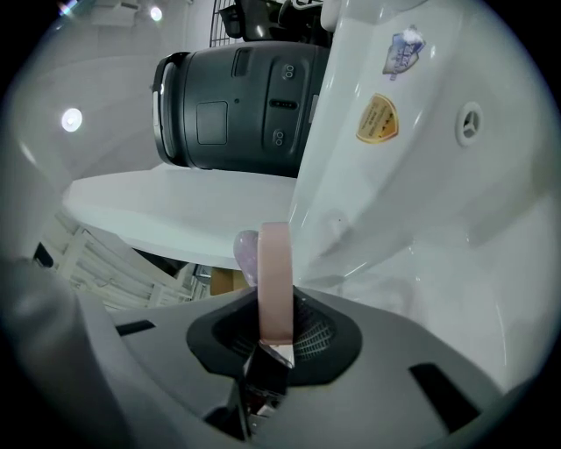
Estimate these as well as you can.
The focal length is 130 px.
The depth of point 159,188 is 35.9 centimeters.
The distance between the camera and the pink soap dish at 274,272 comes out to 9.0 centimeters.
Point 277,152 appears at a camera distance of 46.2 centimeters.
